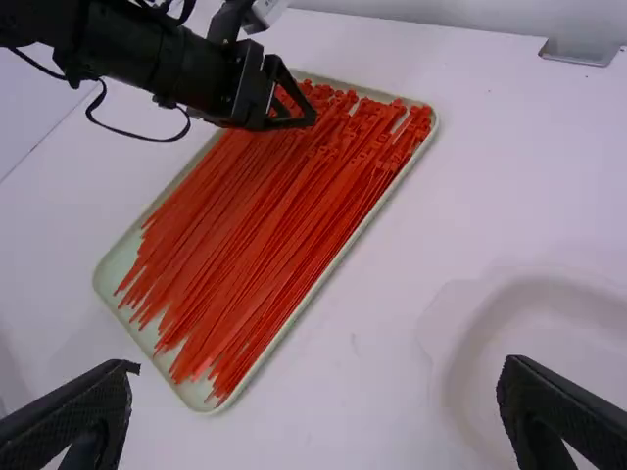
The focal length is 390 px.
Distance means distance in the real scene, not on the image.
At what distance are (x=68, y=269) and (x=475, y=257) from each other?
48.7cm

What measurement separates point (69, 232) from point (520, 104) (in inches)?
22.90

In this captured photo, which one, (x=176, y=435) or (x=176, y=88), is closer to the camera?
(x=176, y=88)

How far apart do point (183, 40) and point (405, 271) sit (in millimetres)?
256

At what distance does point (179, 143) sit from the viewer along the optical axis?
1.780 feet

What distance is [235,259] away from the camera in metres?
0.393

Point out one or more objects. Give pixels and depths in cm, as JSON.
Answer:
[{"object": "pale shallow rectangular tray", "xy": [109, 279], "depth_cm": 45.4}]

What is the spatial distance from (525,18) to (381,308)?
36.6 cm

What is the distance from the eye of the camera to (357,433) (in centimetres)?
28.4

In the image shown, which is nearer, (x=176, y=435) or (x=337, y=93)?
(x=176, y=435)

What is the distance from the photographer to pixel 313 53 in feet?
1.763

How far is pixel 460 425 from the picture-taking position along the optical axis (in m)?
0.240

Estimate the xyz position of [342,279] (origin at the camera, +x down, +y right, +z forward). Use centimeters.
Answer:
(3.6, 2.5, 34.9)

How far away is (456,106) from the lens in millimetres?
402

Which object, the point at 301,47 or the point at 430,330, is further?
the point at 301,47

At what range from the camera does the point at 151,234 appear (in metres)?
0.463

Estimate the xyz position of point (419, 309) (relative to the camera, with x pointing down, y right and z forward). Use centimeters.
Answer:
(5.7, 8.5, 31.2)

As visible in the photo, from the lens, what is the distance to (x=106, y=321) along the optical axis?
0.426 m
